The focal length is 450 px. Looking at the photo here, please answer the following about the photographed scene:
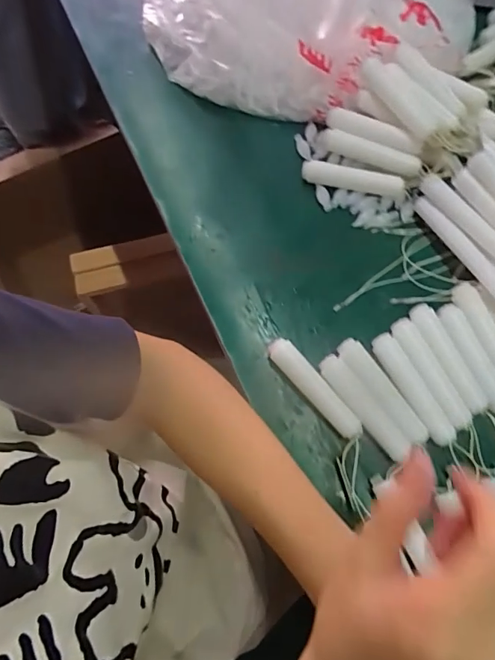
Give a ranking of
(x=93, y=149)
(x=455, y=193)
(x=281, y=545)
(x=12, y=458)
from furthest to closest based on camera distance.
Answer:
(x=93, y=149)
(x=455, y=193)
(x=281, y=545)
(x=12, y=458)

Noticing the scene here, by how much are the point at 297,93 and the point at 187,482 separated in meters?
0.46

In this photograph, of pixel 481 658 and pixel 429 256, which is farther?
pixel 429 256

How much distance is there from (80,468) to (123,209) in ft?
2.84

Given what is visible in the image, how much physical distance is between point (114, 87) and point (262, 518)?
467 mm

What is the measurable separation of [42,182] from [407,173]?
0.97 m

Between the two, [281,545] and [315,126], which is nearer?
[281,545]

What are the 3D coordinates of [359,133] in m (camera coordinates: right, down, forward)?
(0.105, -0.184, 0.421)

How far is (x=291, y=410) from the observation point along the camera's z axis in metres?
0.34

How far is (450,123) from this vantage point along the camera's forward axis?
384 millimetres

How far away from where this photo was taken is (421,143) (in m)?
0.40

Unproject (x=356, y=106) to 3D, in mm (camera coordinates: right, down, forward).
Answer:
(103, -211, 425)

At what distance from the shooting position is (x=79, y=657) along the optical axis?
241 mm

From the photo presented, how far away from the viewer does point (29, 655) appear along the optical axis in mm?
206

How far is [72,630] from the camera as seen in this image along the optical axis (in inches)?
9.51

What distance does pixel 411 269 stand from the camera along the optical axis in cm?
38.7

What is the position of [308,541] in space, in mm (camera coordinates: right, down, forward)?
(37, 129, 276)

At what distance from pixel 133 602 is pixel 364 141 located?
42.4 centimetres

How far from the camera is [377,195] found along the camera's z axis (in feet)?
1.35

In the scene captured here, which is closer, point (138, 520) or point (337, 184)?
point (138, 520)

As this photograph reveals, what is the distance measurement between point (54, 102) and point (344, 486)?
1198 millimetres

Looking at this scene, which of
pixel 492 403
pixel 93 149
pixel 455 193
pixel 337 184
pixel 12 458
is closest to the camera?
pixel 12 458

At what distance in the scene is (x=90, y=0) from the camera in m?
0.54
